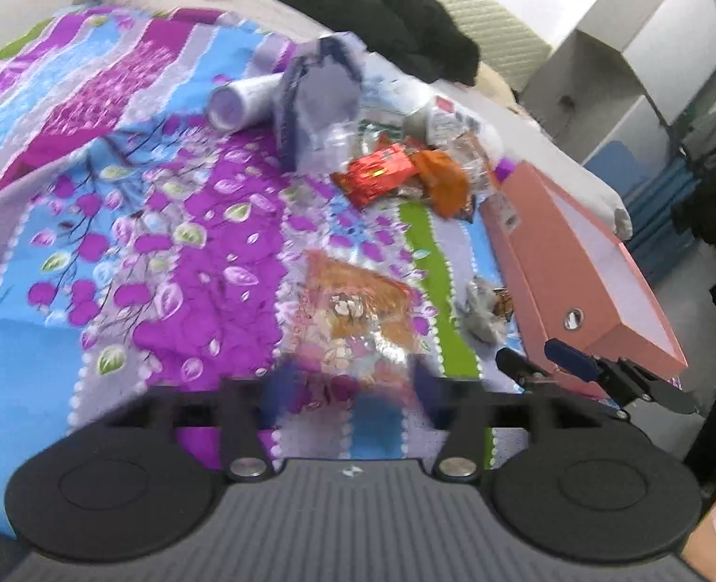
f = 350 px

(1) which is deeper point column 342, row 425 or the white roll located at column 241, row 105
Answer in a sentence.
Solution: Of the pair point column 342, row 425 and the white roll located at column 241, row 105, the one farther out is the white roll located at column 241, row 105.
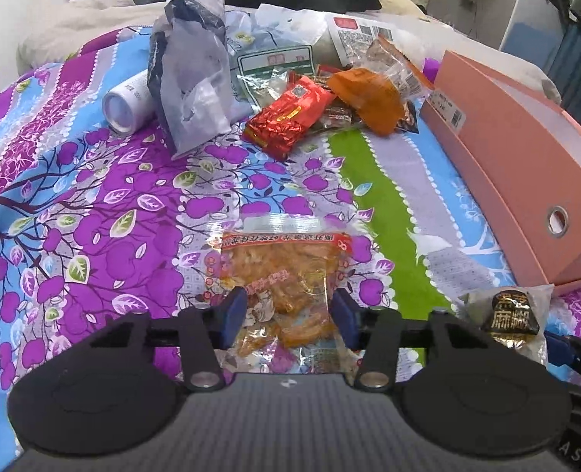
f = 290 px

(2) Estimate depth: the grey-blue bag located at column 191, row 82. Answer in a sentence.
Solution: The grey-blue bag located at column 191, row 82 appears at a camera distance of 7.5 inches.
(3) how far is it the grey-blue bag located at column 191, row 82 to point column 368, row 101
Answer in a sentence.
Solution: Going straight from the grey-blue bag located at column 191, row 82 to point column 368, row 101 covers 7.9 inches.
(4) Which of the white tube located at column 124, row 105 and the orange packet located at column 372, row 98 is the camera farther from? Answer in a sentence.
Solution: Of the white tube located at column 124, row 105 and the orange packet located at column 372, row 98, the one farther from the camera is the orange packet.
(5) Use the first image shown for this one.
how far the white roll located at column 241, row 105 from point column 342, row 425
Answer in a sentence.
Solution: From the white roll located at column 241, row 105 to point column 342, row 425 it is 12.8 inches.
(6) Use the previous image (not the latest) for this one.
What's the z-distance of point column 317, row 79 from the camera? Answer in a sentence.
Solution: Point column 317, row 79 has a depth from the camera of 11.9 inches.
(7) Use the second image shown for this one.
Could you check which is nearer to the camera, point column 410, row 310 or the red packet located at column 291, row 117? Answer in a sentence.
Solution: Point column 410, row 310 and the red packet located at column 291, row 117 differ in depth, and the closer of them is point column 410, row 310.
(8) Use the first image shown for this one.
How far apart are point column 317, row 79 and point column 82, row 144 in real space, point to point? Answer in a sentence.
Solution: The segment joining point column 317, row 79 and point column 82, row 144 has a length of 9.2 inches.
